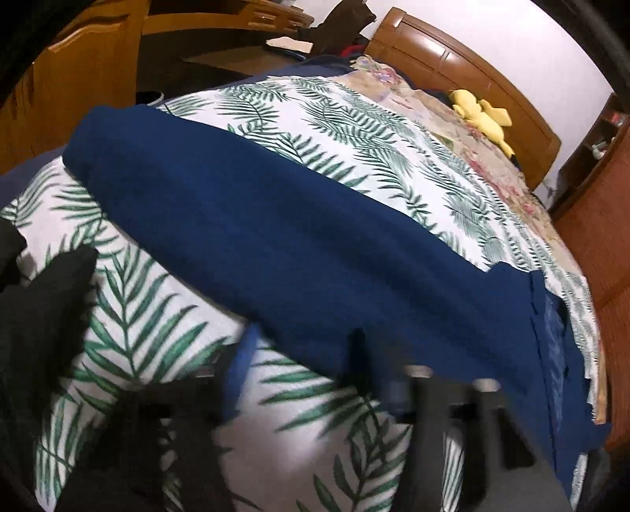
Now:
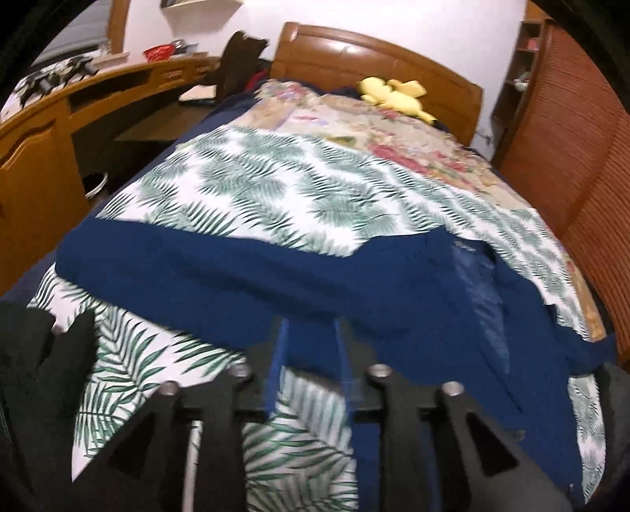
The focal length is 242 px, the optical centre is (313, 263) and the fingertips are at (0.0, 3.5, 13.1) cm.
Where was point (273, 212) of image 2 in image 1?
[406, 188]
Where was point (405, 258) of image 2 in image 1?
[518, 295]
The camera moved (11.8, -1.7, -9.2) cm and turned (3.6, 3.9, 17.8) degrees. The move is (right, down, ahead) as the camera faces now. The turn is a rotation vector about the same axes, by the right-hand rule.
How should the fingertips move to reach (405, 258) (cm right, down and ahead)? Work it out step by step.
Same point in image 1: (518, 295)
Lens distortion: too large to triangulate
Depth ≈ 32.3 cm
Right of the camera ≈ 12.9 cm
Down from the camera ≈ -0.6 cm
From the fingertips = (right, down, depth) - fingertips = (12.9, -0.6, 32.3) - (0.0, 3.5, 13.1) = (12.9, -4.1, 19.2) cm
Between the fingers? no
